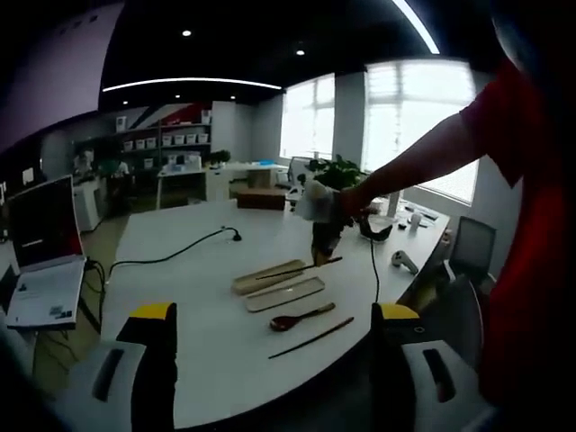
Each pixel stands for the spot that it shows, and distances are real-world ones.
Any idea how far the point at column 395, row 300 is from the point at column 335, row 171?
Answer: 0.827 metres.
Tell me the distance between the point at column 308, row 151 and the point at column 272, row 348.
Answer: 4.130 metres.
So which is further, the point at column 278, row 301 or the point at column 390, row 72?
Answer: The point at column 390, row 72.
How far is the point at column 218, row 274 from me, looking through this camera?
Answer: 0.555 metres.
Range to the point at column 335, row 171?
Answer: 1.096 metres.
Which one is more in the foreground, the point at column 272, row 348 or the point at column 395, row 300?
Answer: The point at column 272, row 348.
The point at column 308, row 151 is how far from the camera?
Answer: 4.027 metres.
